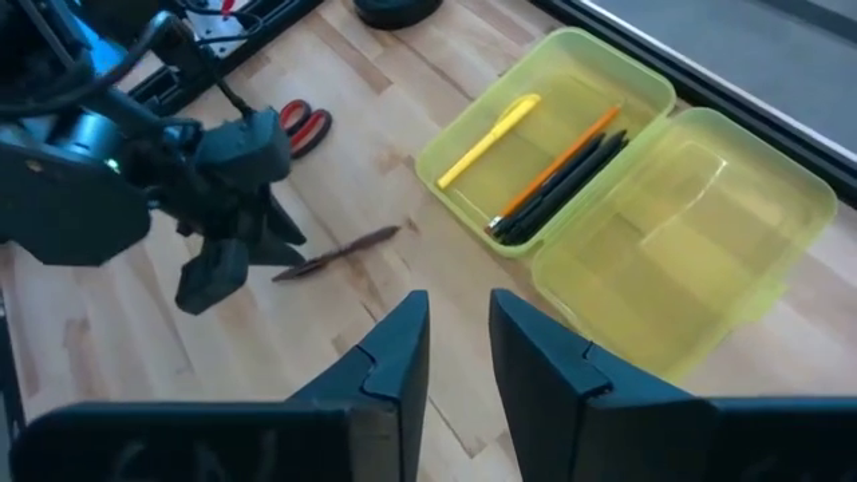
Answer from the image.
[request] Quick check: fingertips to the orange pencil at pixel (569, 150), along the approach axis, how far?
[1] 21.2 inches
[2] 12.7 inches
[reply] 2
[request] Quick check: fingertips to the yellow pen at pixel (489, 138), along the approach axis, how far?
[1] 13.6 inches
[2] 19.6 inches
[reply] 1
[request] For alignment with the orange pencil at pixel (569, 150), what lateral step should the arm take?
[1] left by 4.9 inches
[2] right by 4.9 inches
[reply] 2
